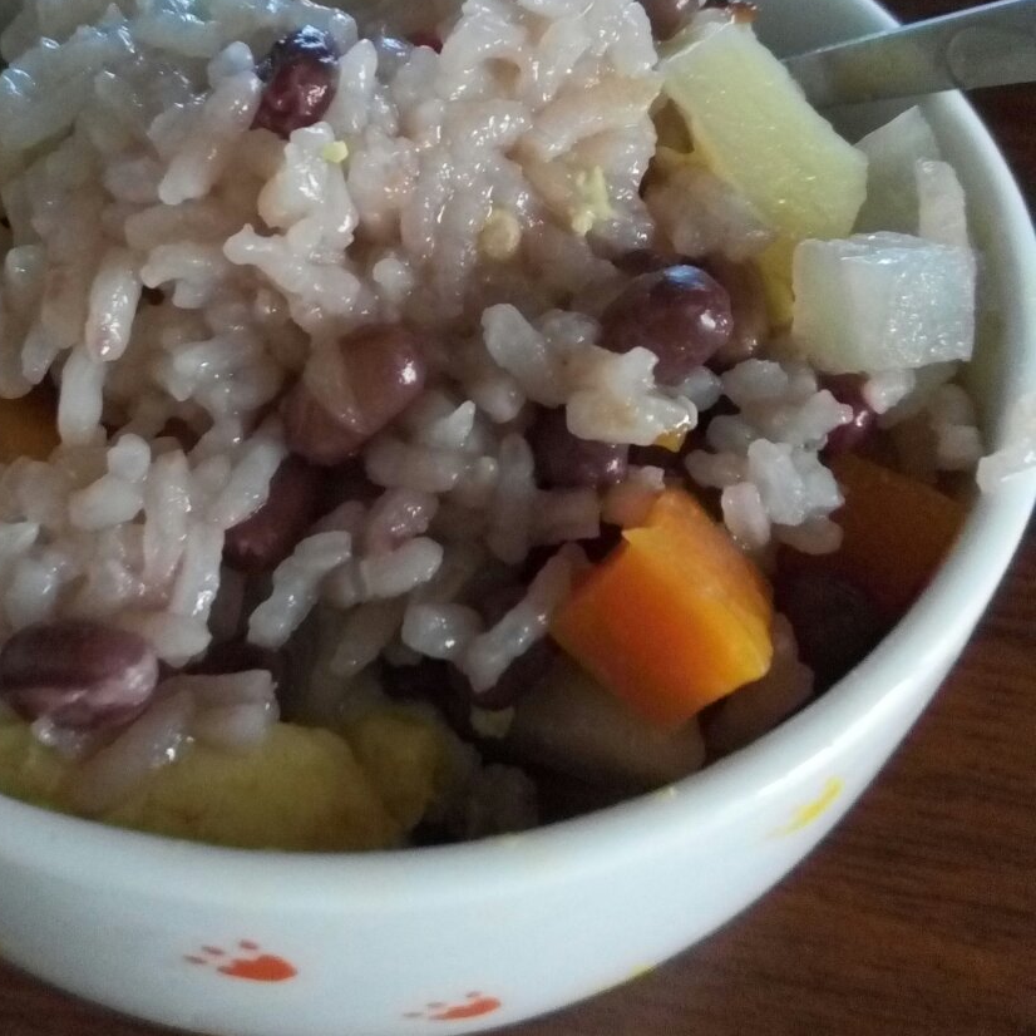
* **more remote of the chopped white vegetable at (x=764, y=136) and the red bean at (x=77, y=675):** The chopped white vegetable.
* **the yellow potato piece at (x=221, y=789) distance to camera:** 18.9 centimetres.
